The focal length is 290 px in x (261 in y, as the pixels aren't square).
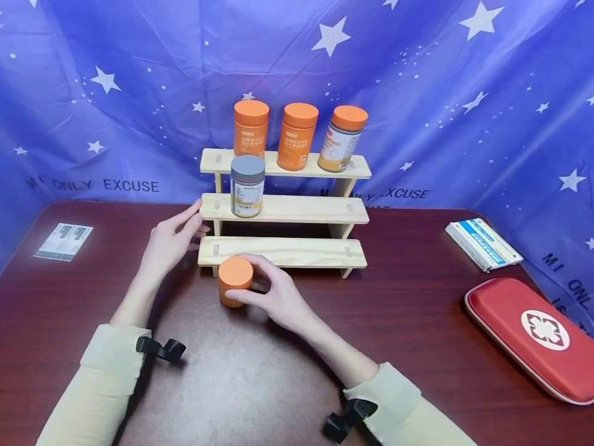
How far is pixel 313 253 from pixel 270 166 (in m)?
0.188

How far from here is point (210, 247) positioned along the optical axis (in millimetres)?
501

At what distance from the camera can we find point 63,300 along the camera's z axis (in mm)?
433

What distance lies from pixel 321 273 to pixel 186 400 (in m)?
0.312

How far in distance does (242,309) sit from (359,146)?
1.348 ft

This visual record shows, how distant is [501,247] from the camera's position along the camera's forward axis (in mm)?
647

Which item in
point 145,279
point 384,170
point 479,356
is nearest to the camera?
point 145,279

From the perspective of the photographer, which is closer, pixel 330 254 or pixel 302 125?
pixel 302 125

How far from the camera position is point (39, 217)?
0.529 m

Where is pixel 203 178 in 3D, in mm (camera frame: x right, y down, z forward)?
(-198, -105, 594)

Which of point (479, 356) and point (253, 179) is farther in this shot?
point (479, 356)

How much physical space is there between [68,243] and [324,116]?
21.37 inches

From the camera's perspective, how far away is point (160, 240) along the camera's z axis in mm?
412

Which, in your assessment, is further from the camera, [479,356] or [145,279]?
[479,356]

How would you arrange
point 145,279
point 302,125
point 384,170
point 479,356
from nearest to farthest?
point 145,279
point 302,125
point 479,356
point 384,170

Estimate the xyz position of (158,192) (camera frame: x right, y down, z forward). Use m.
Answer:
(-0.309, -0.075, 0.613)

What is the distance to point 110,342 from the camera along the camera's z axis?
0.326 m

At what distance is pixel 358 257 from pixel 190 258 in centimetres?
31.2

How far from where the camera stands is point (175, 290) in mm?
490

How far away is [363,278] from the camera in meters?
0.574

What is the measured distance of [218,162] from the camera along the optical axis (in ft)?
1.593

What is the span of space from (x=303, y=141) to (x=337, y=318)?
0.339 m

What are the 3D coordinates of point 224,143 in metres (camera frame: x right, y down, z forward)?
(-0.136, -0.166, 0.528)
